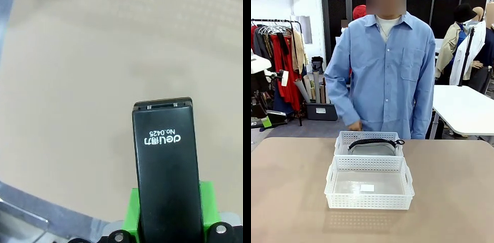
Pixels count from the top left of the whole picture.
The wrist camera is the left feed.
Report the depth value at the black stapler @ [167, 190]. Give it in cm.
That's 11.1 cm.
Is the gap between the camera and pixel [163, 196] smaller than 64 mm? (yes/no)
No
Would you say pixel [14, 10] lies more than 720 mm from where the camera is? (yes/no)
No
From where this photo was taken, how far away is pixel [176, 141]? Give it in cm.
Its depth is about 11.2 cm.
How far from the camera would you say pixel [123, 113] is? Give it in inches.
The depth is 15.8 in.
